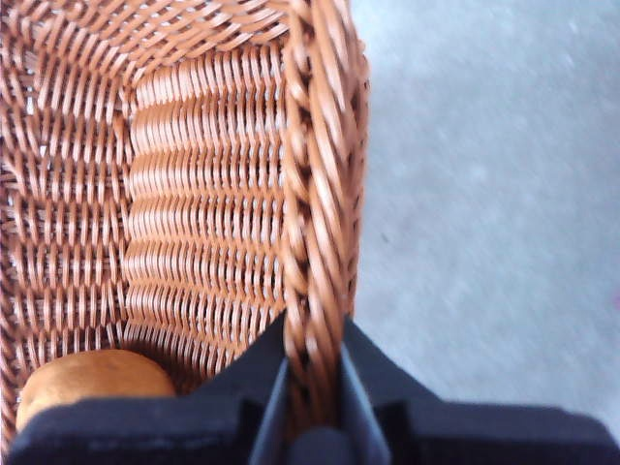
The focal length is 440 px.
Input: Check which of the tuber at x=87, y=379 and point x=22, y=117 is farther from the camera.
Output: Point x=22, y=117
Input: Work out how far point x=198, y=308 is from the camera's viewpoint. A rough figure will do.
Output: 19 cm
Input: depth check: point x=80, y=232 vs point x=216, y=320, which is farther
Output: Point x=80, y=232
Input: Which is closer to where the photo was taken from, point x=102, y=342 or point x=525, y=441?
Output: Point x=525, y=441
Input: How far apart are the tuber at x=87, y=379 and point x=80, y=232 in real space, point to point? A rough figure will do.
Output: 8 cm
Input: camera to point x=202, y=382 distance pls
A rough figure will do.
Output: 19 cm
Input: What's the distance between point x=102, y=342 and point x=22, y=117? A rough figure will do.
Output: 12 cm
